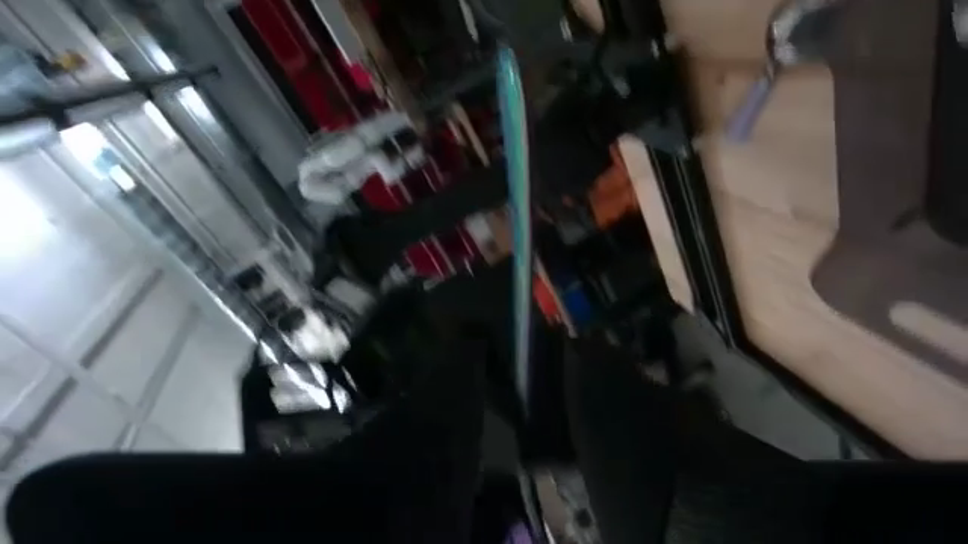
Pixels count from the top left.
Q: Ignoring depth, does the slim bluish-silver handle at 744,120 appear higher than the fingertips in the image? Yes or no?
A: Yes.
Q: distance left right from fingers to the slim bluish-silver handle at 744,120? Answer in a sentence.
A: The lateral offset of the slim bluish-silver handle at 744,120 from the gripper fingertips is 8.3 inches to the right.
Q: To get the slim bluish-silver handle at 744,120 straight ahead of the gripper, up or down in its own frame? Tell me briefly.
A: Shift up.
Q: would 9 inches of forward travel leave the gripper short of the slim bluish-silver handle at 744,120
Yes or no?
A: yes
